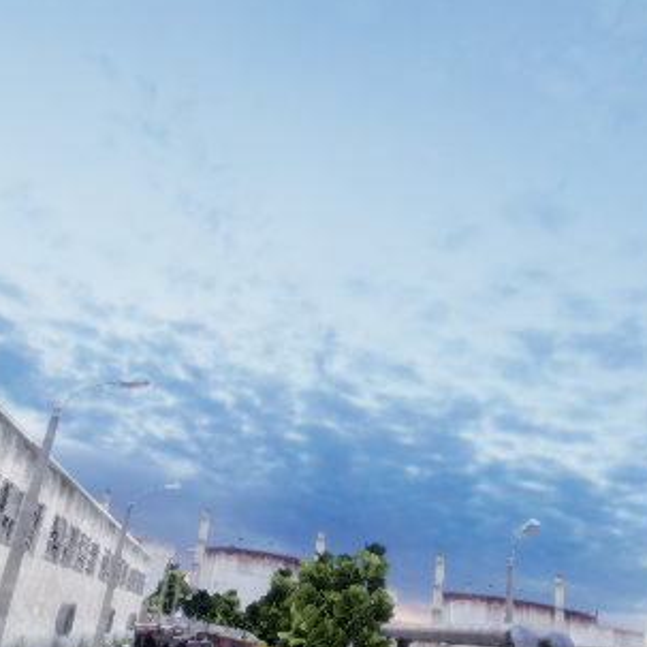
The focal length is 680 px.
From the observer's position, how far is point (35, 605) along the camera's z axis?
1361 inches

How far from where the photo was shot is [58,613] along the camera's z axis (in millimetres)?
39865

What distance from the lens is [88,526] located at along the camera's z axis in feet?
147

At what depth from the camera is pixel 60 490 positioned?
36.2m

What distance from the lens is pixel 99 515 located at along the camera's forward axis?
47.7m

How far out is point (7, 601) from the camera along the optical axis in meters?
16.5

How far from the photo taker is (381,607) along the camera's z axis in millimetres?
34246

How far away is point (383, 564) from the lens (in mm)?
35400
